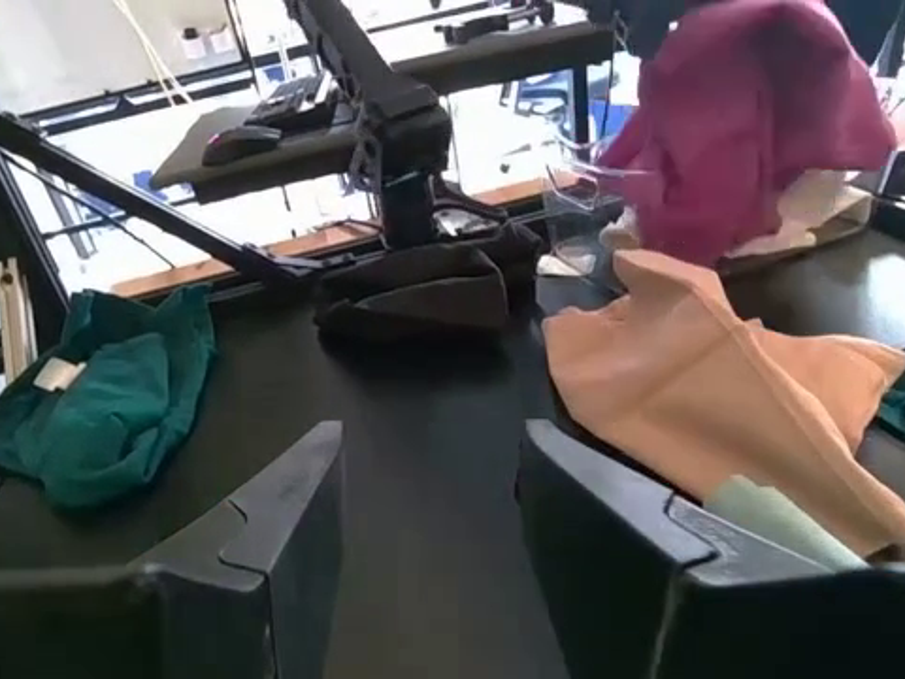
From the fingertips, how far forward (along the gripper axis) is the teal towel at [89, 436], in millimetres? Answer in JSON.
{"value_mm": 252}
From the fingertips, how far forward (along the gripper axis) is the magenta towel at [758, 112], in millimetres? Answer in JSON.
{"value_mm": 350}
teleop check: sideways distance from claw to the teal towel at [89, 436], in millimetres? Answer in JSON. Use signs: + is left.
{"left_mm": 200}
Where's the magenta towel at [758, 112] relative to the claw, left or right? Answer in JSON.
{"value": "right"}
